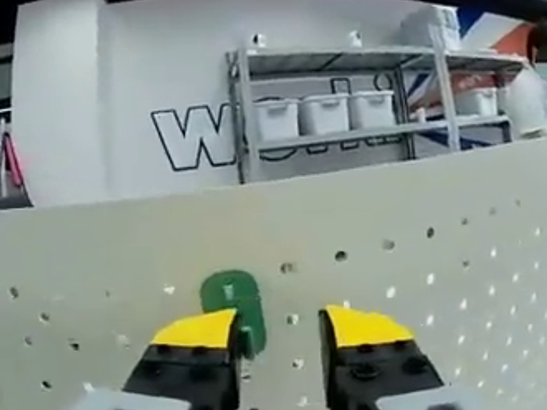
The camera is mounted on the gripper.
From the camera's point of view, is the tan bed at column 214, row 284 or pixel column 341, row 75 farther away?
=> Not in this picture
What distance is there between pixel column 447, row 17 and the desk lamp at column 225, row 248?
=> No desk lamp in view
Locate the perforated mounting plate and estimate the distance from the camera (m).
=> column 397, row 273, 0.17 meters
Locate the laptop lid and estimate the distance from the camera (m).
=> Not found
